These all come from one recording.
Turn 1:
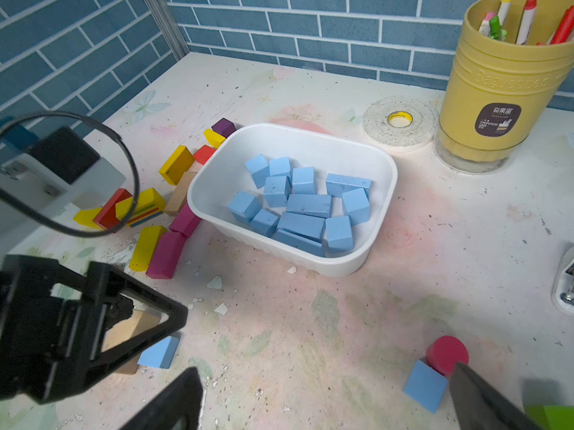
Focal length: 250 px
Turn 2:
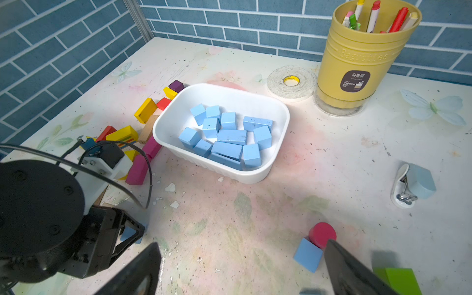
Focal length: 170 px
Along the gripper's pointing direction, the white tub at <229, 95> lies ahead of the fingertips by 0.320 m.
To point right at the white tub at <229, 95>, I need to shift 0.022 m left and 0.031 m up.
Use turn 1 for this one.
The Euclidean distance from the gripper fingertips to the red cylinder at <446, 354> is 0.183 m.
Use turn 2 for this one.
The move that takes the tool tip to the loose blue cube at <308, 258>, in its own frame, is 0.095 m right, 0.138 m down and 0.084 m forward.
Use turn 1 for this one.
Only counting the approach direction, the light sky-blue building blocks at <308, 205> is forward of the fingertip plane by 0.265 m.
